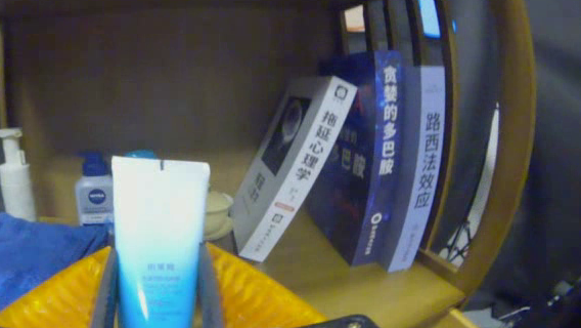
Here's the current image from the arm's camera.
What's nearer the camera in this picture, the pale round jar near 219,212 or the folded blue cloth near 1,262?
folded blue cloth

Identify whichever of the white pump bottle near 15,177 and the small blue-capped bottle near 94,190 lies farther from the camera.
small blue-capped bottle

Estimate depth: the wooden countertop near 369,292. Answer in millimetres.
338

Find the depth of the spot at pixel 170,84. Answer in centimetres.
45.3

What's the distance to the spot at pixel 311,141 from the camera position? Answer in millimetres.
363

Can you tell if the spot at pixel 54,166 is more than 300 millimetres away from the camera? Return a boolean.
true

